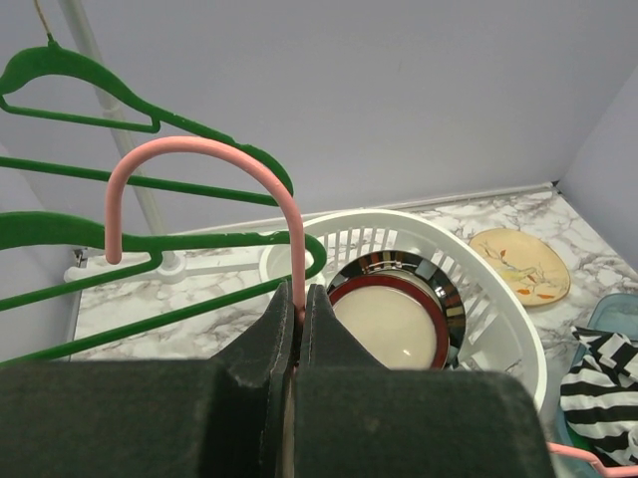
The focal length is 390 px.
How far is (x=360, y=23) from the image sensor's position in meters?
0.610

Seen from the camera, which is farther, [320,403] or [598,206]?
[598,206]

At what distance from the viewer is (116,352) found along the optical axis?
0.640 meters

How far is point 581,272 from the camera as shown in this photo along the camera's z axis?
816mm

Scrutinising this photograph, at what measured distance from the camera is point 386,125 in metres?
0.767

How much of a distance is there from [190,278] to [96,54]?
42.4cm

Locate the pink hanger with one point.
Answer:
(200, 148)

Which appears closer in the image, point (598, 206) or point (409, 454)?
point (409, 454)

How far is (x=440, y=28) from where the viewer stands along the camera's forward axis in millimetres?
647

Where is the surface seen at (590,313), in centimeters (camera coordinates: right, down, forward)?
(52.0, 13.4, 74.7)

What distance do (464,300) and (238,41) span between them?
543 millimetres

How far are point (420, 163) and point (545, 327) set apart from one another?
412 mm

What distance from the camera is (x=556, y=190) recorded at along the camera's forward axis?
103.6 centimetres

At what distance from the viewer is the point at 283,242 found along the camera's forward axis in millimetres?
306

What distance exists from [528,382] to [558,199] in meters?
0.652

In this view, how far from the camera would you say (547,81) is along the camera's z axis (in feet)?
2.562

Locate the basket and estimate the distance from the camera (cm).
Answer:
(498,319), 58.7 cm

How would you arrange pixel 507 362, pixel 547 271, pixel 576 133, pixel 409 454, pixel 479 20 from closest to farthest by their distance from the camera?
pixel 409 454 < pixel 507 362 < pixel 479 20 < pixel 547 271 < pixel 576 133

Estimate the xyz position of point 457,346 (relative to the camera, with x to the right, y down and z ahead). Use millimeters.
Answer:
(201, 152, 577)
